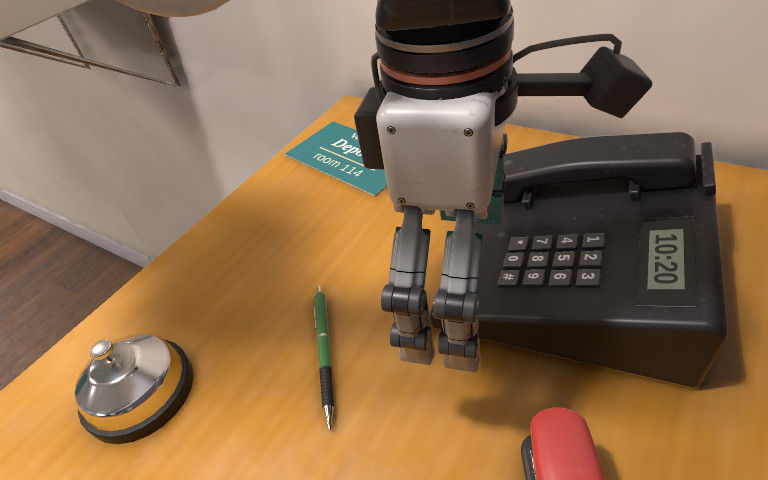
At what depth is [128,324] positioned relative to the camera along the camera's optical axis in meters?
0.478

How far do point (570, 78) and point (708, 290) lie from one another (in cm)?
18.4

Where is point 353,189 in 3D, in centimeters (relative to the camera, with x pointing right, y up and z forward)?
(-3.5, 5.8, 58.0)

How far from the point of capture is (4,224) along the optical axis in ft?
7.329

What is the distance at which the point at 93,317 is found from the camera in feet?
1.611

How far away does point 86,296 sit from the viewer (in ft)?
6.000

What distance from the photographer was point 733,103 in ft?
1.654

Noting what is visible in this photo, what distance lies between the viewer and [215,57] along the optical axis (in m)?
0.883

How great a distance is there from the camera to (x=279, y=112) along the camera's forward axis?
2.918 feet

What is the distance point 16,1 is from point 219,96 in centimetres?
33.5

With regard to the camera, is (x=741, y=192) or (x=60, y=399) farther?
(x=741, y=192)

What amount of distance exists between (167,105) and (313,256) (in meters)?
0.746

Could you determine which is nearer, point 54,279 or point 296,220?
point 296,220

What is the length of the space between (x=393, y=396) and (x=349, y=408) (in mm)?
35

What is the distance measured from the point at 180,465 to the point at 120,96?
102.9 cm

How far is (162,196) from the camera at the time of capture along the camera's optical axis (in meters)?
1.398

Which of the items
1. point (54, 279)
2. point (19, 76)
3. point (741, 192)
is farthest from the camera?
point (54, 279)

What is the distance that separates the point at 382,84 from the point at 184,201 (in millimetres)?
1216

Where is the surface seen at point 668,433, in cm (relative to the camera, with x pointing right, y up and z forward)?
(19.1, -13.0, 33.9)

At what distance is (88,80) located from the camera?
46.57 inches

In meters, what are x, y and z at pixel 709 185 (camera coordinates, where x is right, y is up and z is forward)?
(0.246, 0.041, 0.383)

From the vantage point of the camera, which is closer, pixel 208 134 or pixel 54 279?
pixel 208 134

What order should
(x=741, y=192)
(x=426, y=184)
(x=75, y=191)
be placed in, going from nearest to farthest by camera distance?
(x=426, y=184)
(x=741, y=192)
(x=75, y=191)
